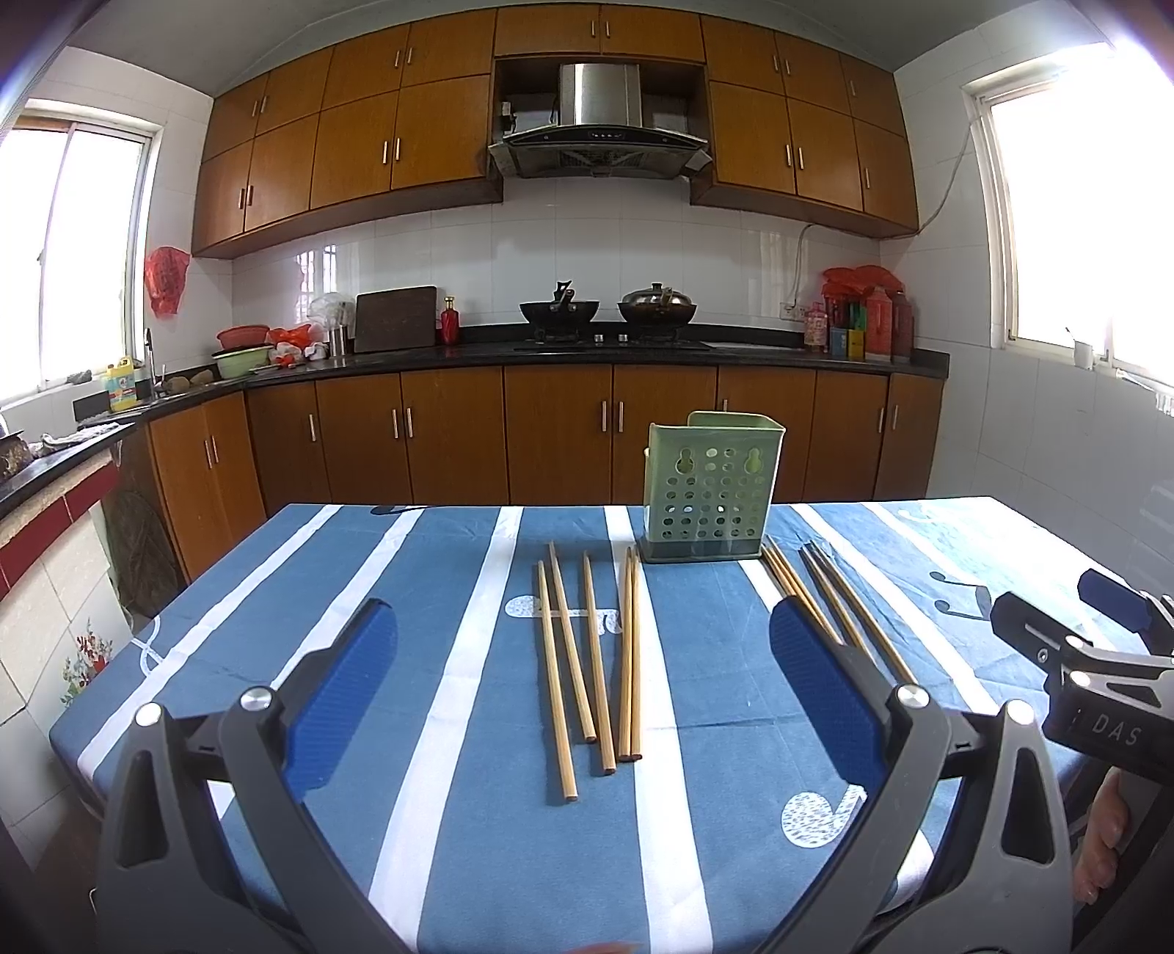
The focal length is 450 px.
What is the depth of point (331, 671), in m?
0.077
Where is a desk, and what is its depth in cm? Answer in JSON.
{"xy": [293, 586], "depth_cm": 38.0}
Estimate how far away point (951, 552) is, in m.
0.434
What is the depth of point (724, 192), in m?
1.604
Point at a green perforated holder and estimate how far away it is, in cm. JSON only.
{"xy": [707, 488], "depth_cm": 42.6}
